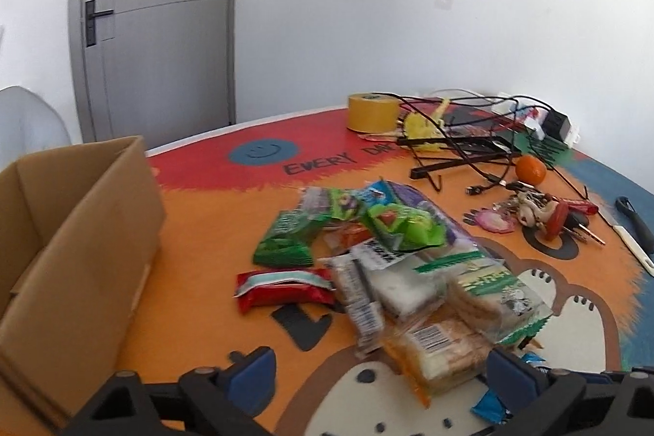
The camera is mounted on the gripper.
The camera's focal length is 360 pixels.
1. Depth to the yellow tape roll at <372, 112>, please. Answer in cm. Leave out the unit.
50.5
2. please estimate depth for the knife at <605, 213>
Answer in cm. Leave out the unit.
42.7
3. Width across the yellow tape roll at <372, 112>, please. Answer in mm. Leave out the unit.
77
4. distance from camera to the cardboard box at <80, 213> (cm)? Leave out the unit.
14.0
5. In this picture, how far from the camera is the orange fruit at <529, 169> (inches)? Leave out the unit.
17.3
